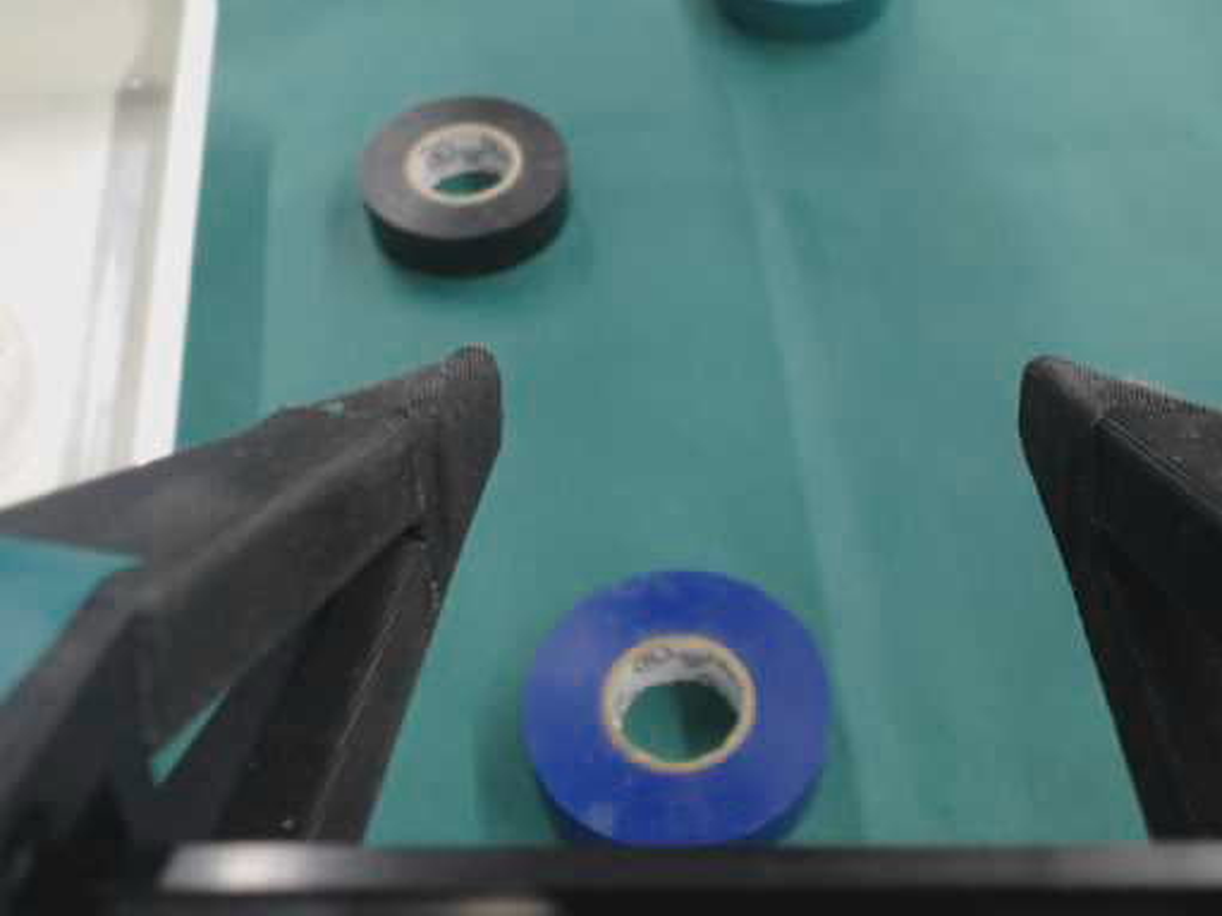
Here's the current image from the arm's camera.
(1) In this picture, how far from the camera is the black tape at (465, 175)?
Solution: 0.515 m.
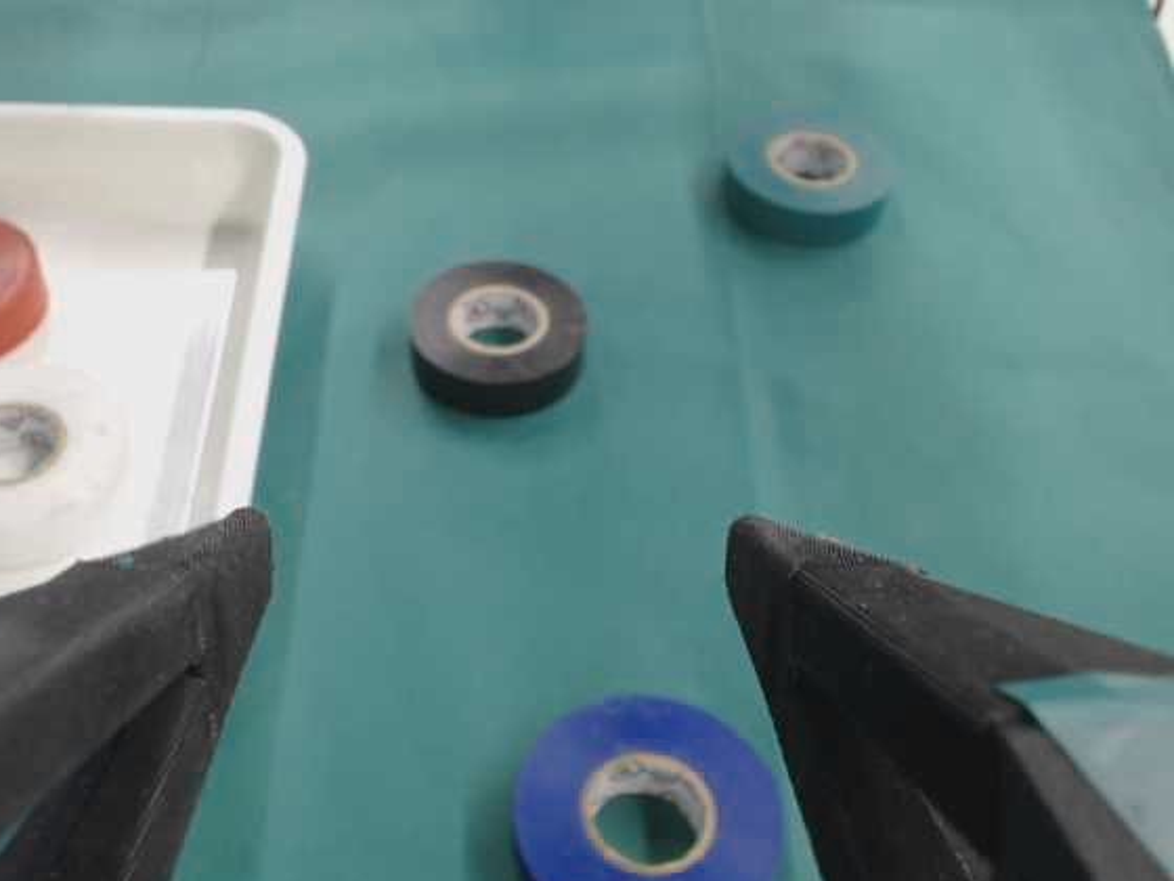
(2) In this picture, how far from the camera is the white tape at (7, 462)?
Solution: 0.450 m.
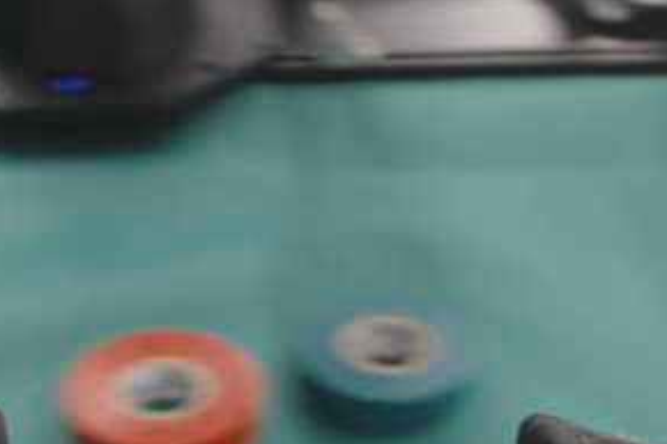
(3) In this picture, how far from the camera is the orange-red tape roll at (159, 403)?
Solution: 0.569 m.
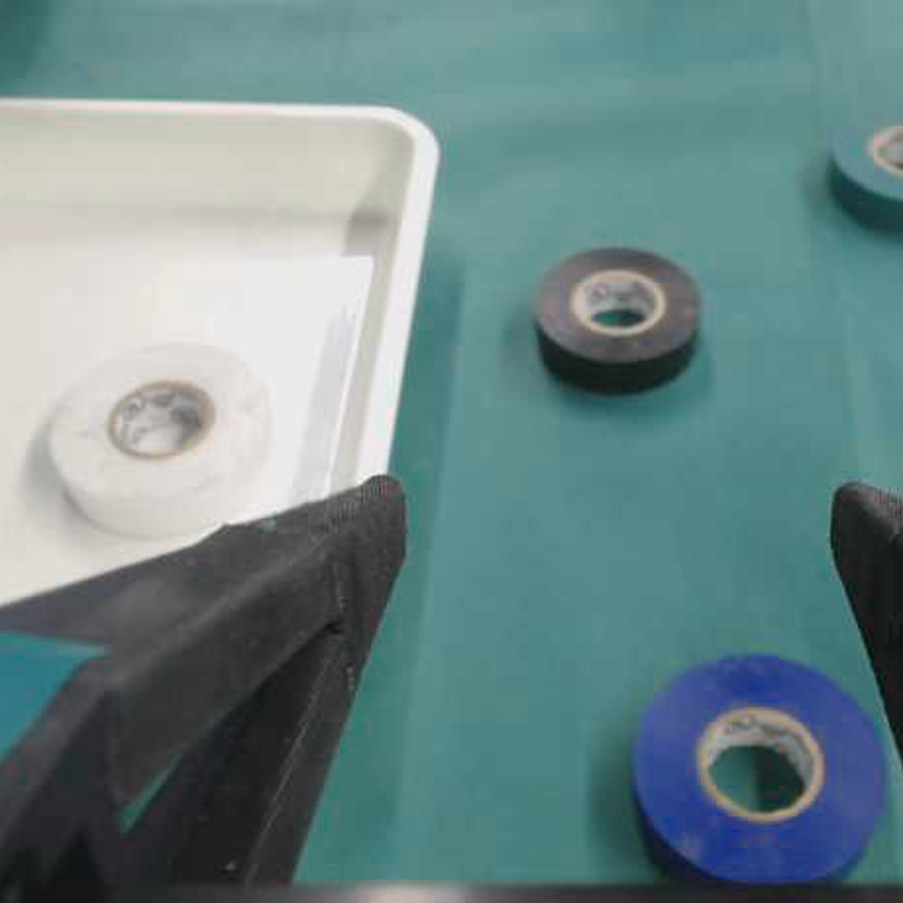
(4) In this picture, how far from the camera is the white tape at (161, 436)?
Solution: 0.451 m.
